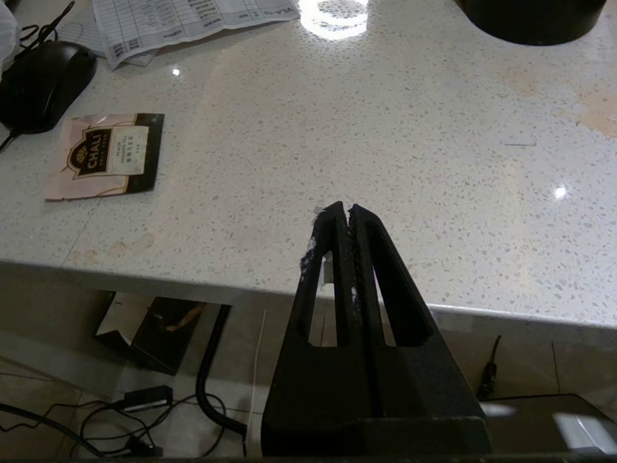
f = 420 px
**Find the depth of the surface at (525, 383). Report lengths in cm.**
102.3

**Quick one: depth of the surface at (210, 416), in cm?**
105.0

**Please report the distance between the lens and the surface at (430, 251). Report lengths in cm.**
30.3

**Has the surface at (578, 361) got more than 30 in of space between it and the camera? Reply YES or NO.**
YES

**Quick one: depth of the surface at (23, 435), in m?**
0.934

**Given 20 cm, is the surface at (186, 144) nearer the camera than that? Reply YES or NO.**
NO

